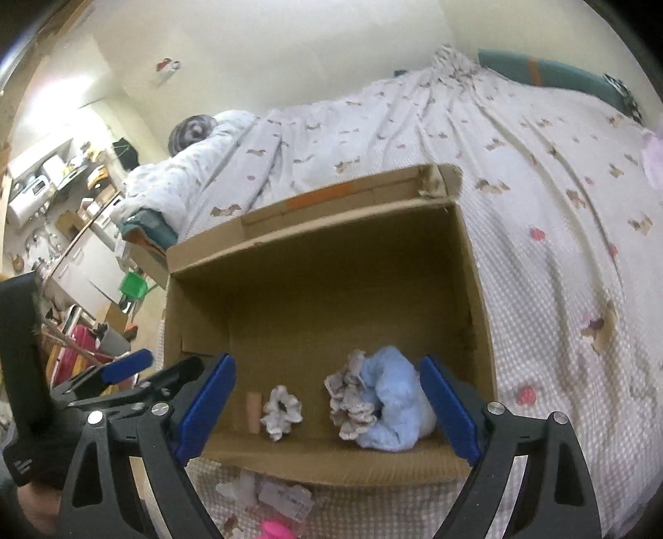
**Question:** In terms of distance to the camera, which is greater: the open cardboard box located at 477,290 or the beige patterned scrunchie located at 350,400?
A) the beige patterned scrunchie B) the open cardboard box
**Answer:** A

**Question:** How much distance separates the camera from the light blue fluffy scrunchie located at 398,402?
A) 18 centimetres B) 69 centimetres C) 138 centimetres D) 35 centimetres
**Answer:** A

**Question:** Depth of the label packet located at 286,500 from the viewer?
A) 18 centimetres B) 10 centimetres
**Answer:** A

**Question:** From where this photo was taken, how far away is the white scrunchie located at 282,411?
A) 24 centimetres B) 47 centimetres
**Answer:** A

**Question:** Pixel 381,301: less than 44 centimetres from camera?
A) No B) Yes
**Answer:** B

**Question:** Need depth of pixel 241,263 from the camera.
A) 49 centimetres B) 23 centimetres
**Answer:** B

**Question:** Judging by depth only, is the small tan roll located at 254,411 nearer to the viewer than pixel 216,239?
A) No B) Yes
**Answer:** B

